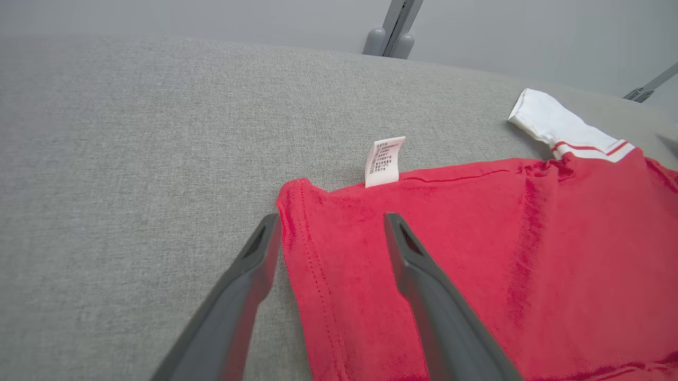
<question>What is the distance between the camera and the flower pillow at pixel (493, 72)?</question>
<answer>I don't see any flower pillow in this image.</answer>
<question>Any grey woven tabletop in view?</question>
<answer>yes</answer>
